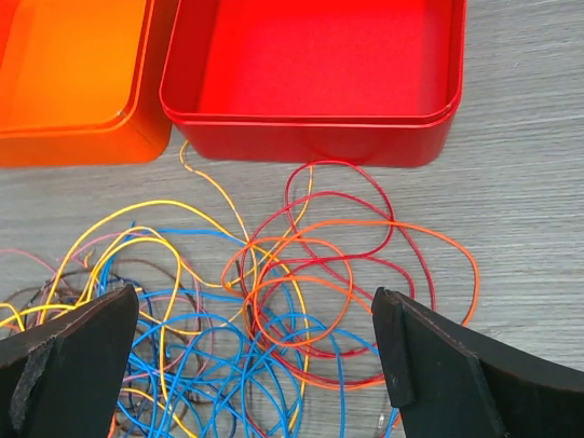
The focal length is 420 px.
Is the red tray at column 276, row 76 left or right of the robot hand? right
Sideways adjustment for the orange tray at column 46, row 78? I need it in cm. Positive means right. -19.1
Along the approach direction, how far is the orange tray at column 46, row 78 past the fingertips? I need it in cm. 27.5
If the gripper moves 10 centimetres in the direction it points, is it still short of the red tray at column 276, row 76, or not? (yes/no) yes
